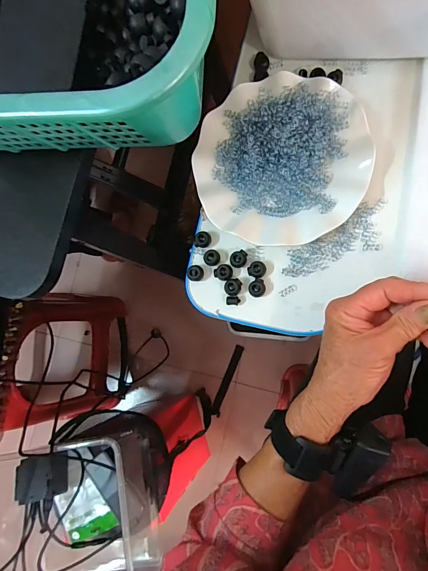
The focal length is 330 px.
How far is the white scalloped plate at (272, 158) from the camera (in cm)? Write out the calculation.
Edges: (192, 158), (375, 158)
True size ≈ 19.4 cm
Apparent size = 375 - 192 = 183 px
Depth = focal length * true size / apparent size = 330 * 19.4 / 183 = 35.0 cm
